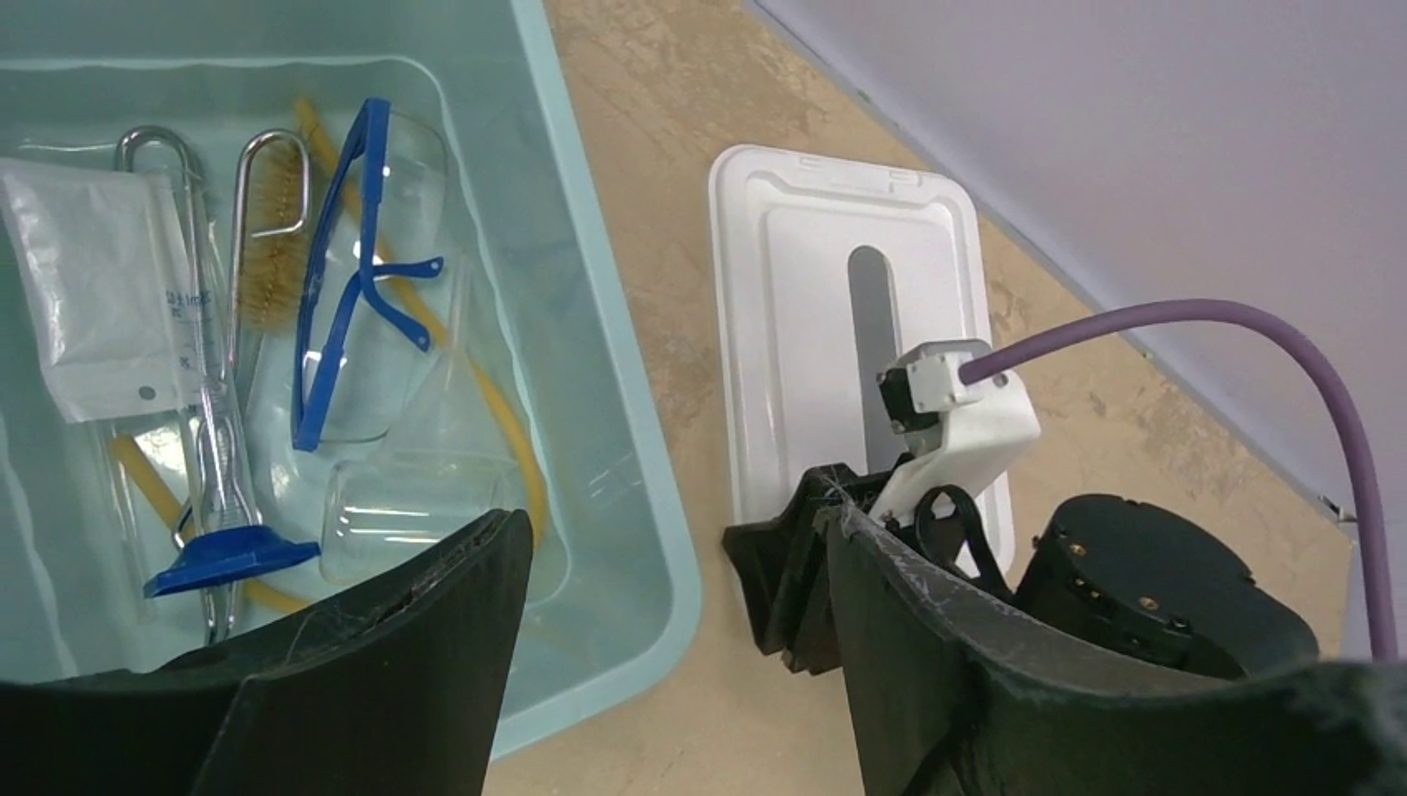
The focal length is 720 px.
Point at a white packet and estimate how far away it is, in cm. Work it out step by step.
Location: (90, 219)
Endpoints: (80, 170), (131, 415)
Apparent size = √((131 - 80)² + (415 - 170)²) = 250 px
True size ≈ 9.7 cm
Depth = focal length · true size / apparent size = 720 · 9.7 / 250 = 27.9 cm
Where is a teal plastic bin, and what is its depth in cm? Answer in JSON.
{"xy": [198, 67], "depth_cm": 28.7}
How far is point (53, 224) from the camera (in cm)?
26.4
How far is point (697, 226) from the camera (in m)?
0.43
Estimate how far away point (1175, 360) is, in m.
0.62
